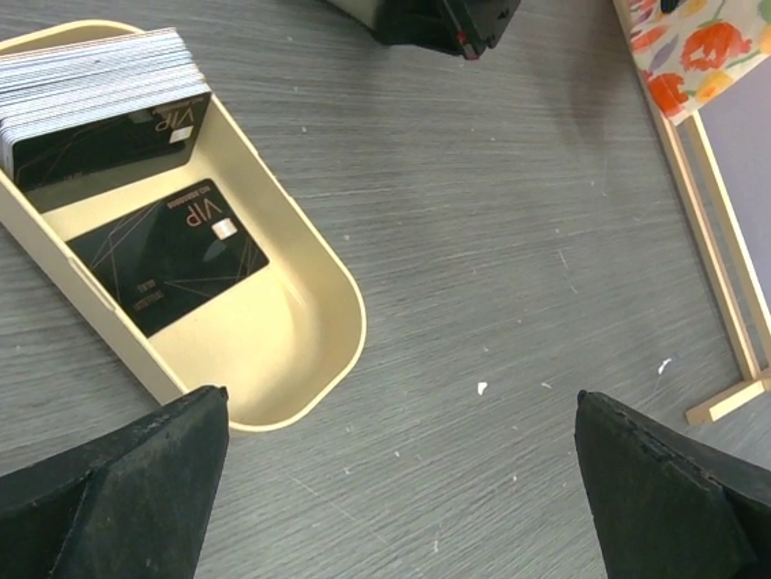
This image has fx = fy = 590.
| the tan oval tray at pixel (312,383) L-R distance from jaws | 1.8 inches left |
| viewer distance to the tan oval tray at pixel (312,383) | 11.3 inches |
